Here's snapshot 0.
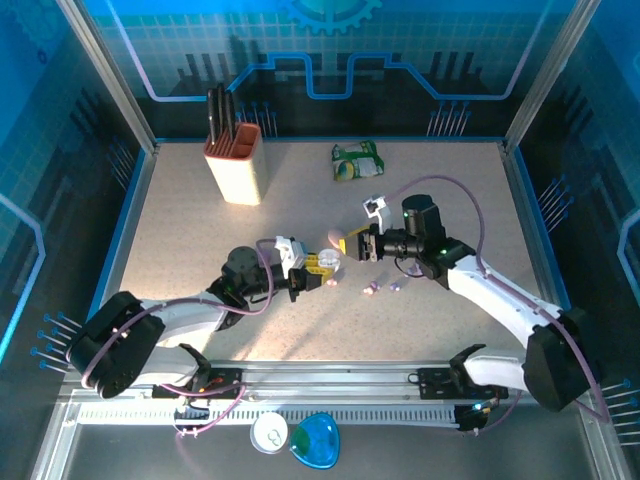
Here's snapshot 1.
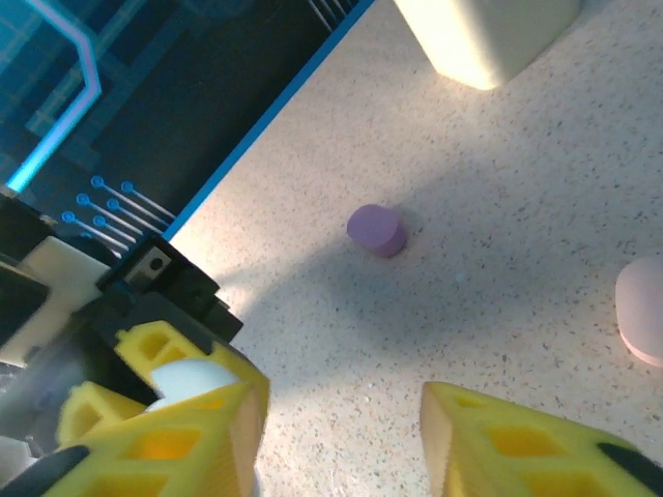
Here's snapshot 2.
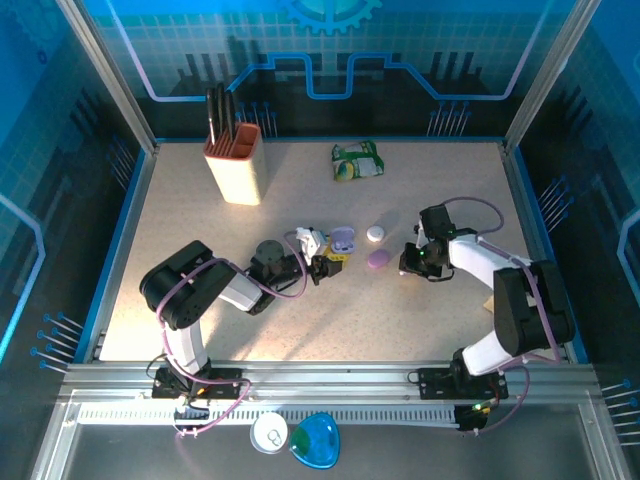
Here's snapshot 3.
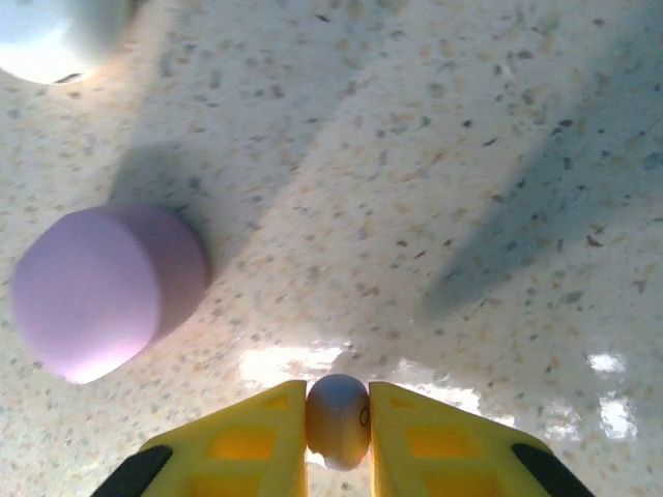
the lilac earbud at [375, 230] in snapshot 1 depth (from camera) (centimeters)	36
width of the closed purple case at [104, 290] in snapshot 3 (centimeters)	4
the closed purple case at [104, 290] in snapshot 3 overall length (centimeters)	6
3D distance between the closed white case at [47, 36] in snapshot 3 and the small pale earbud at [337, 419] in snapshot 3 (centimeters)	11
